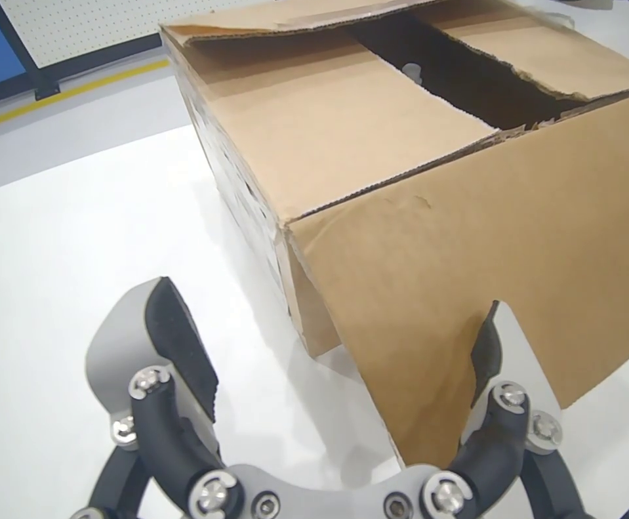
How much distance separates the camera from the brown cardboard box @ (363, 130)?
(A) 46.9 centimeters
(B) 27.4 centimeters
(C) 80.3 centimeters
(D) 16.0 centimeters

(D)

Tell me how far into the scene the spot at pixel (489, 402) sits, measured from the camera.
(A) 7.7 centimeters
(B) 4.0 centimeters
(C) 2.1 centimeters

(A)

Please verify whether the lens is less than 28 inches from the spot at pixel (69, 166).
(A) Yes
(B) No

(A)

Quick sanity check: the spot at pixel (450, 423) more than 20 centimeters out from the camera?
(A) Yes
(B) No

(B)

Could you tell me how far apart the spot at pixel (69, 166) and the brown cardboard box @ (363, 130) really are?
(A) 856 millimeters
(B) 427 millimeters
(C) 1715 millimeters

(B)

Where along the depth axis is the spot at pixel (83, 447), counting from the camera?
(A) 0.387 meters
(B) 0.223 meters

(B)

